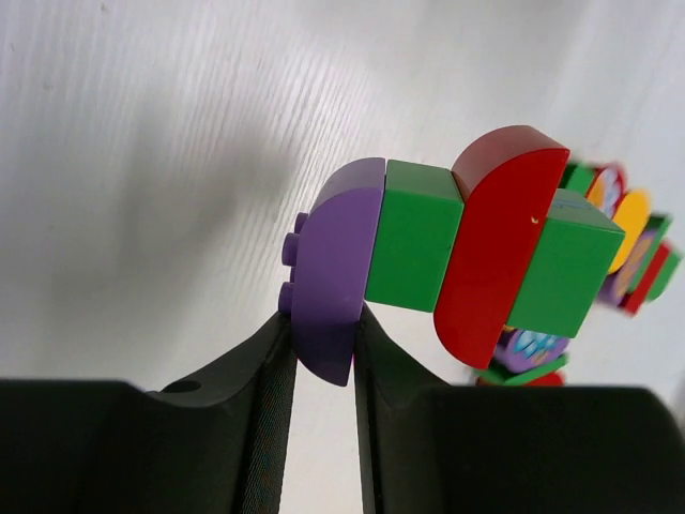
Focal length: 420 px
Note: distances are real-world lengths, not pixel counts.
Measure the straight-line distance from the spot at (278,348) to the spot at (309,402). -> It comes to 17.1 cm.
Depth estimate for the spot at (309,402), please. -> I'd say 26.4 cm.
Is the spot at (349,402) nearer than 10 cm to the camera or not? (yes/no) -> no
